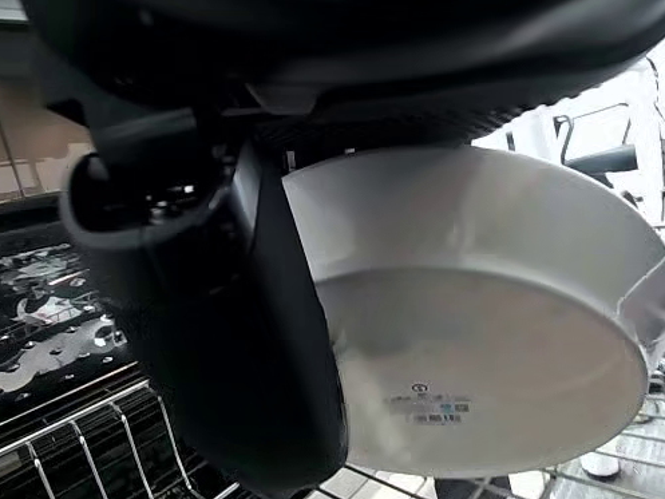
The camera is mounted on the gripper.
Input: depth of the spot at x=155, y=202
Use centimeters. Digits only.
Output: 6.0
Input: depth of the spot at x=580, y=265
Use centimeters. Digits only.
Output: 10.3
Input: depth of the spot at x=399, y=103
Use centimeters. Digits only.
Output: 6.3
